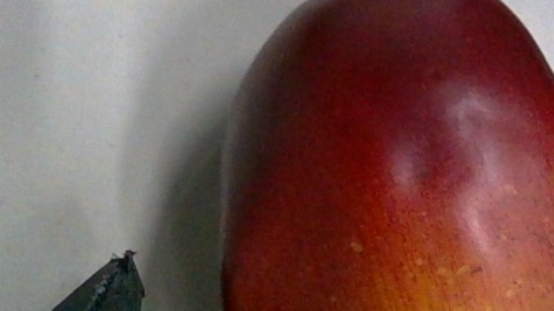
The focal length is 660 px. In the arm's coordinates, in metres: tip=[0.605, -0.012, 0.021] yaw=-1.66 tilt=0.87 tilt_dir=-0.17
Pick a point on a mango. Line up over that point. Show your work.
Mango: pixel (444, 250)
Spot straight below the gripper: (400, 261)
Gap right in the picture ≈ 0.001 m
Gap up in the picture ≈ -0.002 m
Picture right, in the arm's axes = (cos(yaw), sin(yaw)) = (cos(-1.66), sin(-1.66)) = (-0.089, -0.996)
Picture up, in the arm's axes = (-sin(yaw), cos(yaw)) = (0.996, -0.089)
Move = gap right · picture right + gap up · picture up = 0.001 · (-0.089, -0.996) + (-0.002) · (0.996, -0.089) = (-0.002, -0.001) m
New position = tip + move = (0.605, -0.012) + (-0.002, -0.001) = (0.603, -0.013) m
Length of the move = √((-0.002)² + (-0.001)²) = 0.002 m
Lined up already (within 0.02 m)? 0.002 < 0.02, so yes
